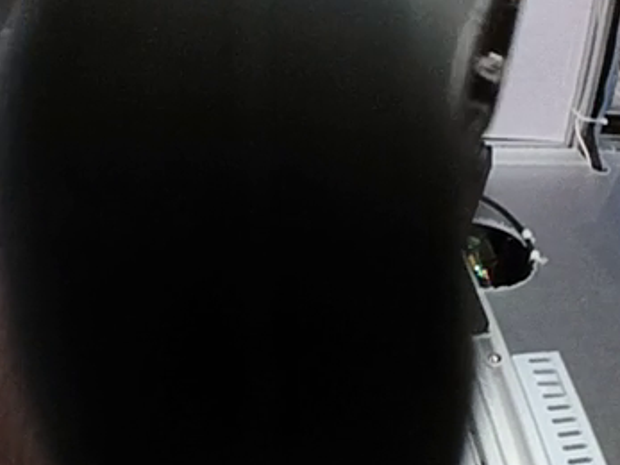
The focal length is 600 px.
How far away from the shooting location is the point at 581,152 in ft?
2.200

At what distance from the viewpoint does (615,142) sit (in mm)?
711

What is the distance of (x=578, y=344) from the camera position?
42.5cm

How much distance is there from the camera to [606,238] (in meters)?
0.535

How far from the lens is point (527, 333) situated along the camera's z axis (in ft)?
1.431

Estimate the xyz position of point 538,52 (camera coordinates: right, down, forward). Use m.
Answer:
(0.254, -0.205, 0.624)

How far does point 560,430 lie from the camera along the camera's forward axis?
0.363 m

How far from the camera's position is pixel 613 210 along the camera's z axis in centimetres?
57.6

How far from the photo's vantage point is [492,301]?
46.6 centimetres

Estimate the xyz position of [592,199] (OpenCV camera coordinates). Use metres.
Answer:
(0.298, -0.040, 0.591)

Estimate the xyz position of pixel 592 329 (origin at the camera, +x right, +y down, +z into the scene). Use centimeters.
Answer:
(22.4, 7.2, 43.7)

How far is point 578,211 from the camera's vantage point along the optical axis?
57.1 cm
